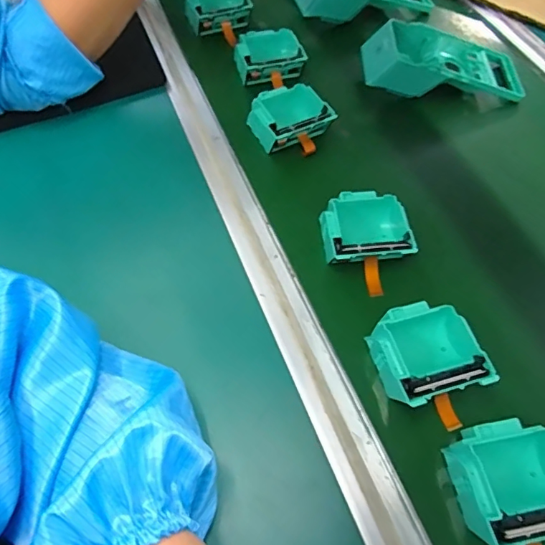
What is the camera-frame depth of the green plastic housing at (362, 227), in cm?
44.6
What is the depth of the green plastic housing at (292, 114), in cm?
53.1
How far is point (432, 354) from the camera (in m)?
0.37
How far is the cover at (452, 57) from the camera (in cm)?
57.9
